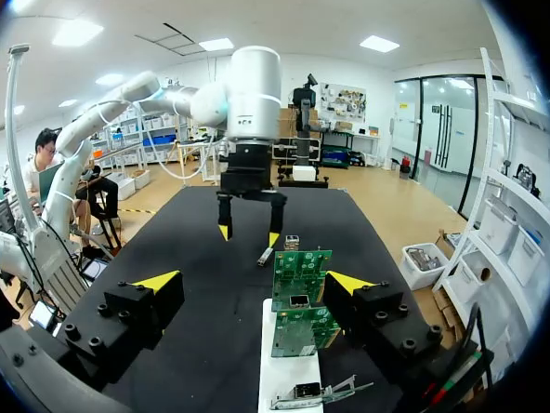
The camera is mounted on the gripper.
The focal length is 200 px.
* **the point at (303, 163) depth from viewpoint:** 2.62 m
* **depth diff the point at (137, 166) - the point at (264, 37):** 1.17 m
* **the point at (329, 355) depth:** 0.21 m
